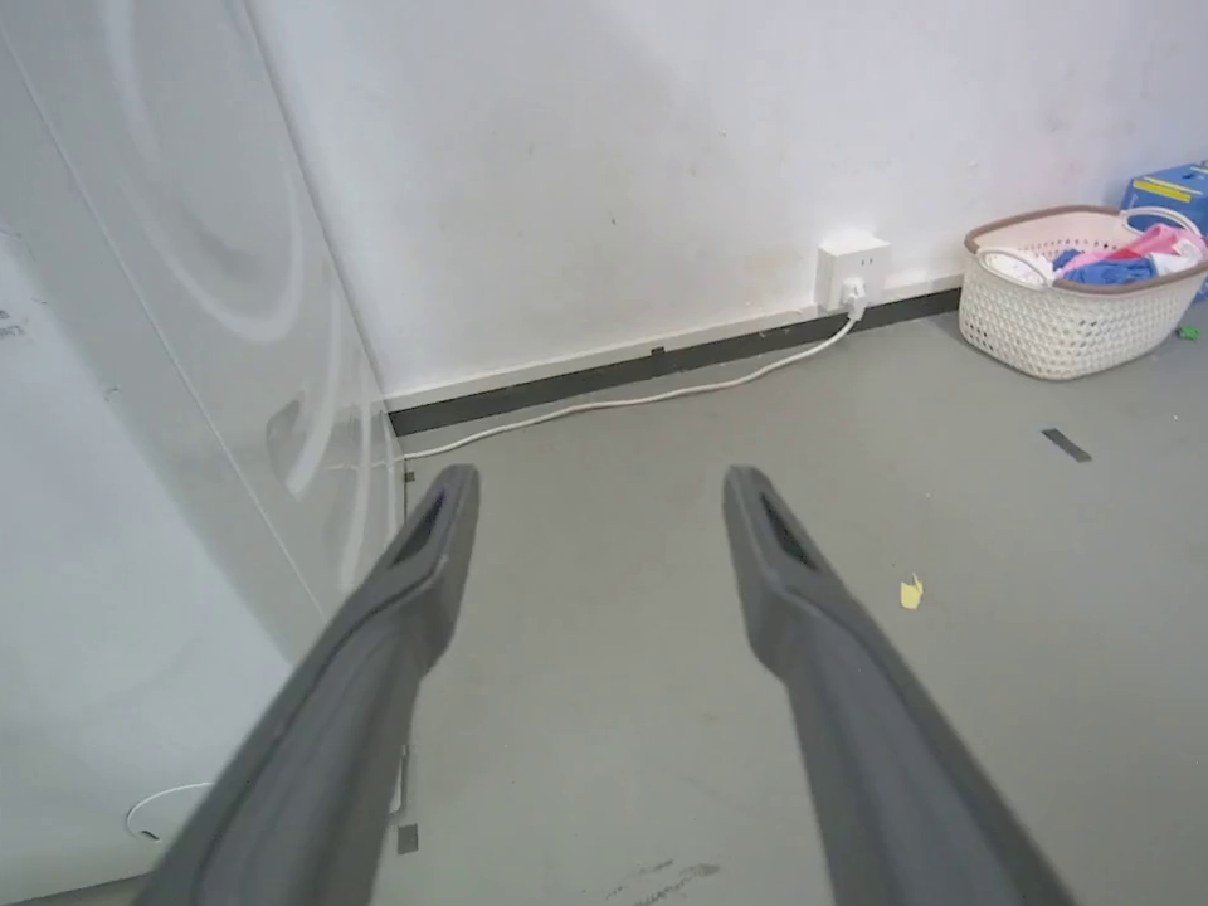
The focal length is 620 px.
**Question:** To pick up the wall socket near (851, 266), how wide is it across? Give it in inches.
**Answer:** About 4.1 in, judging by the image.

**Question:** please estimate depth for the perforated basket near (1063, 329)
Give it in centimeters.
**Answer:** Around 75.8 cm.

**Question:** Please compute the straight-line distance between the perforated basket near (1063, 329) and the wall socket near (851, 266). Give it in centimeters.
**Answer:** Roughly 27.4 cm.

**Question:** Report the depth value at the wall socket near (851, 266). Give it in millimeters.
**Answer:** Approximately 874 mm.

